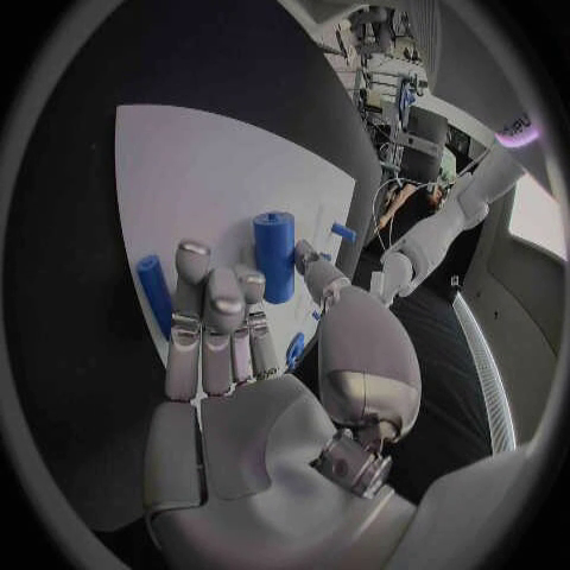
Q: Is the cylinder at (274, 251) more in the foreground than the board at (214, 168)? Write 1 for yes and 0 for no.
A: 0
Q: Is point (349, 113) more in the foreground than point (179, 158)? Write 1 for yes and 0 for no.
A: 0
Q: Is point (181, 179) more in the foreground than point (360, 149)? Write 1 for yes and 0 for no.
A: 1
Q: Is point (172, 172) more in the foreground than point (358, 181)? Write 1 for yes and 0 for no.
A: 1
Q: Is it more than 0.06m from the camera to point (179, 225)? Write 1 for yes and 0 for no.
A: 1
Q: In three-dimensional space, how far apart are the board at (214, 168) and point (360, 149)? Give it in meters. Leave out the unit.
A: 0.335
